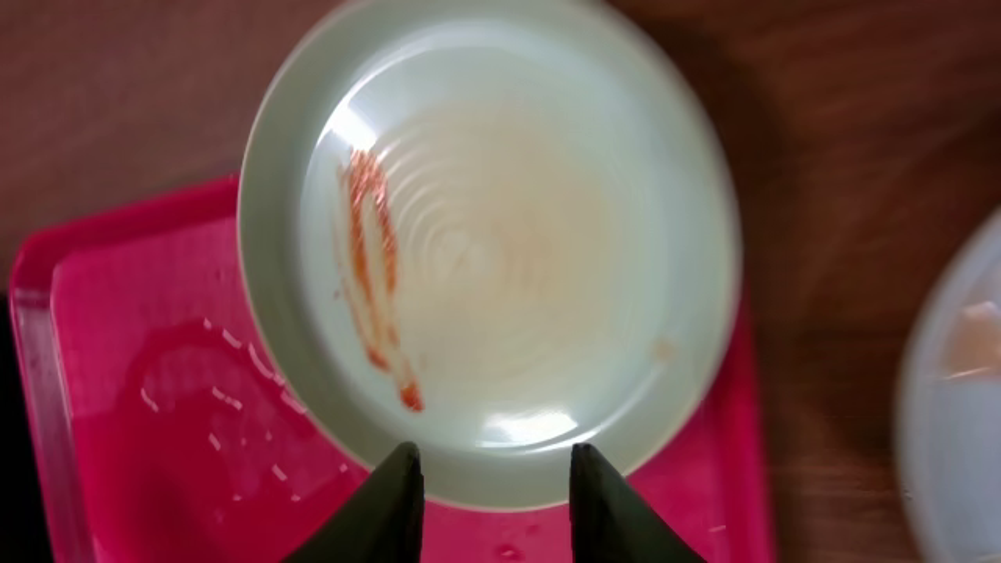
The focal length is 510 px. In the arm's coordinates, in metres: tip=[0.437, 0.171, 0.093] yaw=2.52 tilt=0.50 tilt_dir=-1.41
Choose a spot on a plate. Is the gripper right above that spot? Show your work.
Plate: pixel (501, 266)
Where the gripper would land: (594, 354)
Error right in the image: about -0.036 m
Error up in the image: about 0.032 m
Image right, in the arm's axes = (cos(yaw), sin(yaw)) = (cos(2.52), sin(2.52)) = (-0.813, 0.582)
Image up, in the arm's axes = (-sin(yaw), cos(yaw)) = (-0.582, -0.813)
Move = error right * image right + error up * image up = -0.036 * (-0.813, 0.582) + 0.032 * (-0.582, -0.813) = (0.011, -0.047) m
New position = tip + move = (0.437, 0.171) + (0.011, -0.047) = (0.448, 0.124) m
Length of the move = sqrt(0.011^2 + (-0.047)^2) = 0.048 m
Lined up (within 0.02 m)? 0.048 >= 0.02, so no
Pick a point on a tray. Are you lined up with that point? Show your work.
Tray: pixel (143, 438)
Where the gripper would land: (594, 354)
Error right in the image: about -0.267 m
Error up in the image: about -0.076 m
Image right, in the arm's axes = (cos(yaw), sin(yaw)) = (cos(2.52), sin(2.52)) = (-0.813, 0.582)
Image up, in the arm's axes = (-sin(yaw), cos(yaw)) = (-0.582, -0.813)
Move = error right * image right + error up * image up = -0.267 * (-0.813, 0.582) + (-0.076) * (-0.582, -0.813) = (0.261, -0.094) m
New position = tip + move = (0.437, 0.171) + (0.261, -0.094) = (0.698, 0.077) m
Length of the move = sqrt(0.261^2 + (-0.094)^2) = 0.277 m
Lined up (within 0.02 m)? 0.277 >= 0.02, so no
